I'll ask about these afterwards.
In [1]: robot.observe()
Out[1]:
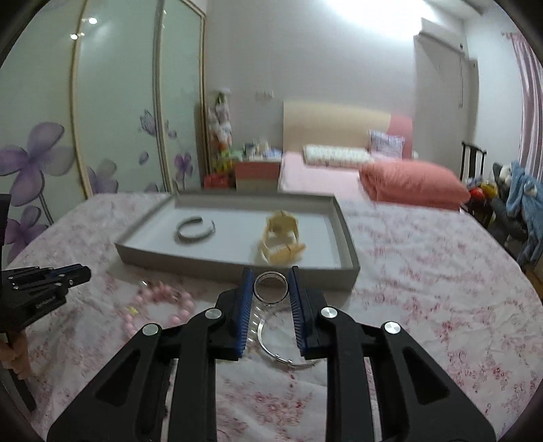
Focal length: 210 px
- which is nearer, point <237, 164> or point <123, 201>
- Closer: point <123, 201>
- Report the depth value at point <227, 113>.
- That's 1.929 m.
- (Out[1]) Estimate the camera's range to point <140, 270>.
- I'd say 0.249 m.
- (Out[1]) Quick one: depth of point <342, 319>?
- 0.072 m, roughly.
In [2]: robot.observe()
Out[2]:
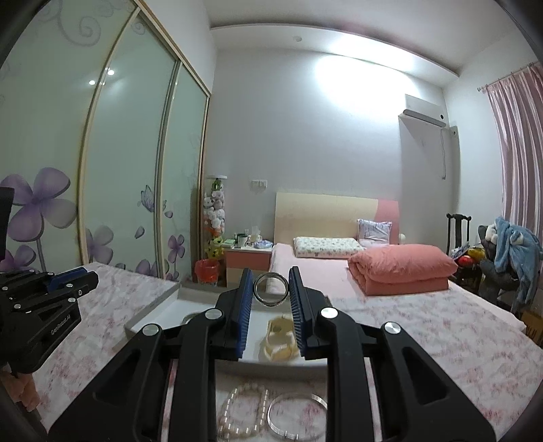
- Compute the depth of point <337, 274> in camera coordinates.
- About 1.466 m from the camera.
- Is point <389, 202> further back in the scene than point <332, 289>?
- yes
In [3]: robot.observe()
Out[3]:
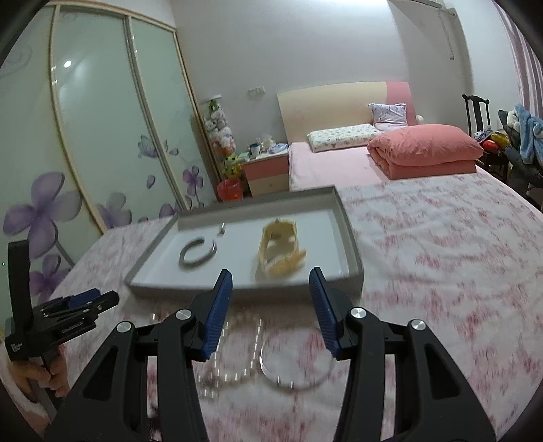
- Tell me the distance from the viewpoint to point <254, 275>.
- Around 0.263 m.
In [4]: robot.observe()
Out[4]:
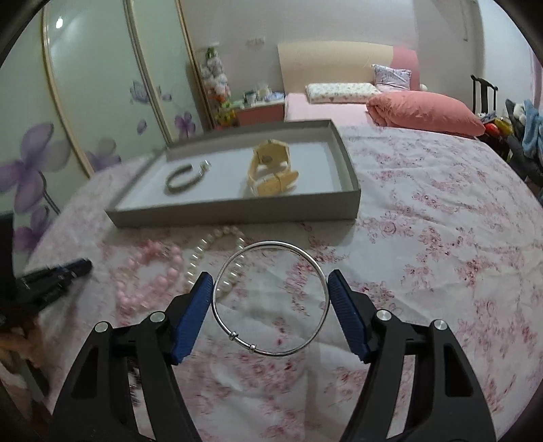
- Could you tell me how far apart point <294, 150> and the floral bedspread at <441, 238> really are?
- Best guess: 0.243 m.
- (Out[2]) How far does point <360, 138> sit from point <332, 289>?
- About 1.875 m, straight-line.
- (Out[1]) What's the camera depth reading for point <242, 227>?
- 0.349 m from the camera.
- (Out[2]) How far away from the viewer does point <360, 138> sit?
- Around 2.237 m.
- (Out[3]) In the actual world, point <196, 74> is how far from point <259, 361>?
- About 2.541 m apart.
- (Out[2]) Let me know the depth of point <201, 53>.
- Looks like 1.712 m.
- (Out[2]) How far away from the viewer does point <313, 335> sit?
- The depth is 0.071 m.
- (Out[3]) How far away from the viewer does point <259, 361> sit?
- Estimated at 0.162 m.
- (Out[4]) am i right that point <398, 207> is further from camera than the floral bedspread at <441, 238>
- yes
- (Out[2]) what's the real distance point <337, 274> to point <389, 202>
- That's roughly 1.325 m.
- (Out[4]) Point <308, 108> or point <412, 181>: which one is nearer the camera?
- Point <412, 181> is in front.
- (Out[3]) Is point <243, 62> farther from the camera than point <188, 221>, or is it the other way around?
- That would be point <243, 62>.
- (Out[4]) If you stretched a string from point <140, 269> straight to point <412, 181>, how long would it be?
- My estimate is 0.344 m.
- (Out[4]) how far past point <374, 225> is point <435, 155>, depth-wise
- Around 0.076 m deeper.
